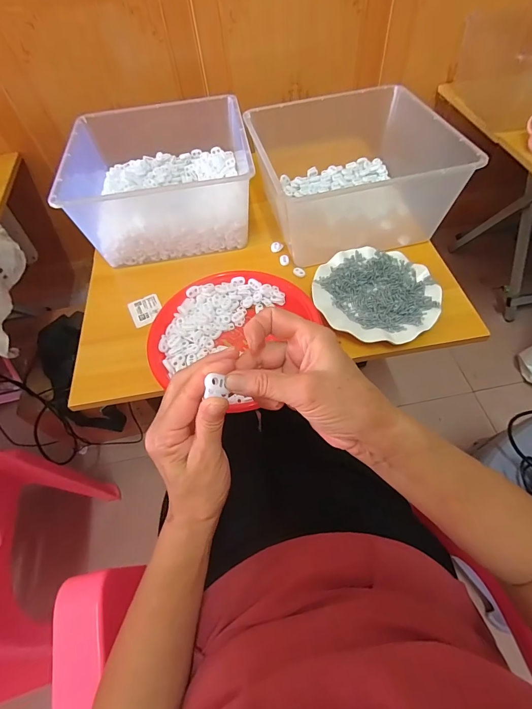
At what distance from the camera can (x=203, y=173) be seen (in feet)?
2.254

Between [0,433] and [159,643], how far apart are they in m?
0.801

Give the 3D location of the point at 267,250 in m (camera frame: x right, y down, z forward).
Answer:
(0.002, -0.189, 0.630)

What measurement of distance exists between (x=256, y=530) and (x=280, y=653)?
17.8 cm

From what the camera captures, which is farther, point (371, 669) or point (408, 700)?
point (371, 669)

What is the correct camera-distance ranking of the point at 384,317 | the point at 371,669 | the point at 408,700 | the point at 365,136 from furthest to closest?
the point at 365,136, the point at 384,317, the point at 371,669, the point at 408,700

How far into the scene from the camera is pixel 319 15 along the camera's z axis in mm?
753

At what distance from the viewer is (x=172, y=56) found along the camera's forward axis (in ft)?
2.481

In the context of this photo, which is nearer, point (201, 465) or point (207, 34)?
point (201, 465)

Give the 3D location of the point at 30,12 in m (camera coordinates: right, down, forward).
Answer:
(-0.452, -0.657, 0.665)

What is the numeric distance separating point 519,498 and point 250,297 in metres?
0.404

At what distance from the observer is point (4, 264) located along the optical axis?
703mm

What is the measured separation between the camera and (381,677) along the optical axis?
212 mm

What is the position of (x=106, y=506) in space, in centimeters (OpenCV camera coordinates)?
(-38.0, 36.3, 82.4)

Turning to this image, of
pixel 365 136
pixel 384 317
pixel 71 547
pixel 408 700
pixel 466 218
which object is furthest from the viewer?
pixel 466 218

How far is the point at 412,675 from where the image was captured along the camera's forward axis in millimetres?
208

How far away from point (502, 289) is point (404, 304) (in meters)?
0.830

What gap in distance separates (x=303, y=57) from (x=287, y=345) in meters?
0.873

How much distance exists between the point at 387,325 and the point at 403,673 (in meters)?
0.378

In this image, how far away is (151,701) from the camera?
0.269 metres

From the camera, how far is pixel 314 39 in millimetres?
784

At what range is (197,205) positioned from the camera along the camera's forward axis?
544 millimetres

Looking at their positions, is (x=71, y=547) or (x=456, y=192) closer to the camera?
(x=456, y=192)
